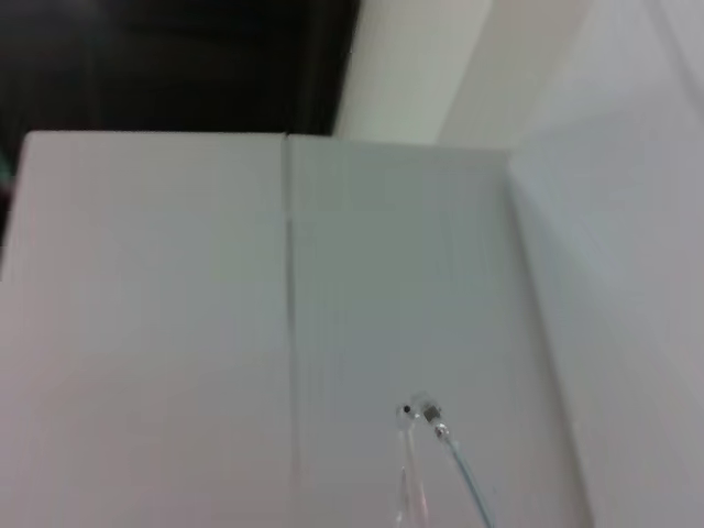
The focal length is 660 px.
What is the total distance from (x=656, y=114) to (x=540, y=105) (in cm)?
27.4

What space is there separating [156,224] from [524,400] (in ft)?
1.819

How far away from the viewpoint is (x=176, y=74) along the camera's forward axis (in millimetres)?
2928

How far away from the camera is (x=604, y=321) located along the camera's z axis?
2.555ft

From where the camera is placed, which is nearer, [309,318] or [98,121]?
[309,318]

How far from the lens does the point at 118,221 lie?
930 mm

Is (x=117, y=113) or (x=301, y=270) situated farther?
(x=117, y=113)

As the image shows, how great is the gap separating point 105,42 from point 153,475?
2.428 metres

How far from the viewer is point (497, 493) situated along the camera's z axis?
0.813 meters

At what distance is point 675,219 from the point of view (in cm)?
65.4

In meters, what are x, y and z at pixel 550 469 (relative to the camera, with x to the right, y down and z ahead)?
(0.238, 0.254, 0.836)

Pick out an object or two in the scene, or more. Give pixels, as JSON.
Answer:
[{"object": "glasses", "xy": [430, 414]}]

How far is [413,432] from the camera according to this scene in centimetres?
83.7

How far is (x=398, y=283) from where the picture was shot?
94.1 cm

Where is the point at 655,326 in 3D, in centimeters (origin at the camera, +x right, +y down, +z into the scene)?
(30.2, 6.2, 68.7)

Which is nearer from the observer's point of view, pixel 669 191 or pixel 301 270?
pixel 669 191

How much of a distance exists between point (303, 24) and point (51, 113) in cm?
125.5

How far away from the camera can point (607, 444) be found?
2.528 feet
